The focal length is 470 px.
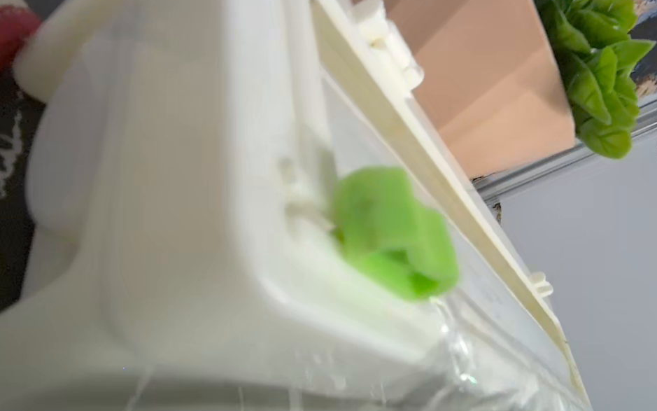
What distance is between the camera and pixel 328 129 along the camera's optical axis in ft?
0.246

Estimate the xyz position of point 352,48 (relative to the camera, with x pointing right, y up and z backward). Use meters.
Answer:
(0.005, 0.031, -0.101)

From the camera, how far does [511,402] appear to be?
0.112 m

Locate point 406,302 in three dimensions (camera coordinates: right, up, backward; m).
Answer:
(0.012, -0.013, -0.069)

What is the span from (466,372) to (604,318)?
26.99 inches

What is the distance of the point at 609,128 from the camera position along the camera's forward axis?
8.02 inches

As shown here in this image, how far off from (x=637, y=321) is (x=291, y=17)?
72.9cm

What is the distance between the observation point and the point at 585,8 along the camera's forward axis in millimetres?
184

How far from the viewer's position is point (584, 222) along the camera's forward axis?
0.697 metres

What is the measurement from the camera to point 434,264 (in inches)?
2.50

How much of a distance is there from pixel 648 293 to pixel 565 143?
0.556 metres

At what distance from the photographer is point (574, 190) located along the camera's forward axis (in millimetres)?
716

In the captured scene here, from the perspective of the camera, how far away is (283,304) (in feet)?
0.159

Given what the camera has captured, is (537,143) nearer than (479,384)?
No

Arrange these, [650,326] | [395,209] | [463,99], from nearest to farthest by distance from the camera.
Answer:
[395,209], [463,99], [650,326]

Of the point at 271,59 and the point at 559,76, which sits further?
the point at 559,76

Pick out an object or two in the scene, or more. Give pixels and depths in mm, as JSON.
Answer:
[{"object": "small green slider", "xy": [394, 234], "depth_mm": 59}]

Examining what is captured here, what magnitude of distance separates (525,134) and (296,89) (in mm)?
165
